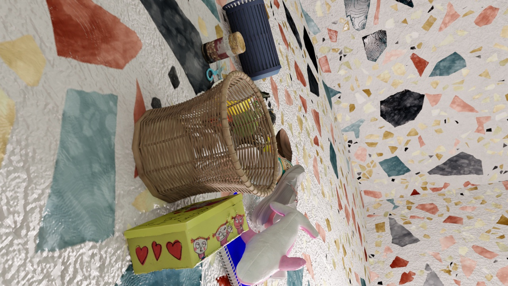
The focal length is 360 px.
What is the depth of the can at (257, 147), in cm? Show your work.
Edges: (257, 127), (257, 162)
Real size: about 10.2 cm
Size in the image = 162 - 127 = 35 px
Distance = focal length * real size / size in the image = 360 * 10.2 / 35 = 104.9 cm
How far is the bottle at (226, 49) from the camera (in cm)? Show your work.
Edges: (202, 54), (244, 41)
Real size: about 11.7 cm
Size in the image = sqrt((244 - 202)^2 + (54 - 41)^2) = 44 px
Distance = focal length * real size / size in the image = 360 * 11.7 / 44 = 95.7 cm
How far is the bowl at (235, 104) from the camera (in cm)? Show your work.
Edges: (212, 86), (250, 107)
Real size: about 11.5 cm
Size in the image = sqrt((250 - 212)^2 + (107 - 86)^2) = 43 px
Distance = focal length * real size / size in the image = 360 * 11.5 / 43 = 96.3 cm
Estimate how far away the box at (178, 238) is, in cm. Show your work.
Edges: (129, 255), (246, 217)
Real size: about 21.7 cm
Size in the image = sqrt((246 - 129)^2 + (255 - 217)^2) = 123 px
Distance = focal length * real size / size in the image = 360 * 21.7 / 123 = 63.5 cm
